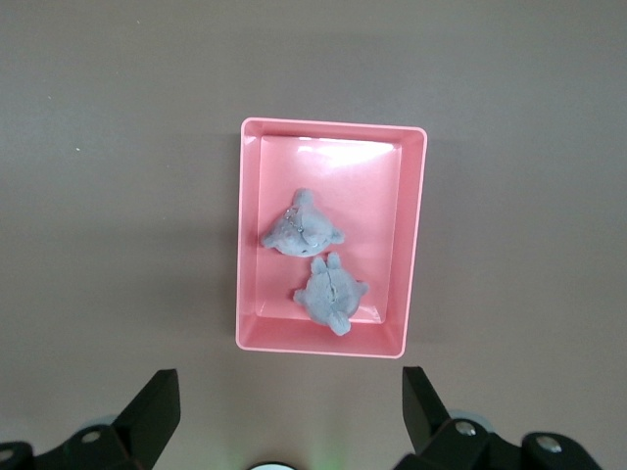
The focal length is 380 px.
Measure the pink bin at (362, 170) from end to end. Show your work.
True span ~ 32.4 cm
Edges: (321, 354), (334, 122)
Span in the image = sqrt((334 - 321)**2 + (354 - 122)**2) = 232 px
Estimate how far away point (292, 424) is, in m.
0.671
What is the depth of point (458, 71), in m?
0.565
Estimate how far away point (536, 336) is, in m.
0.636
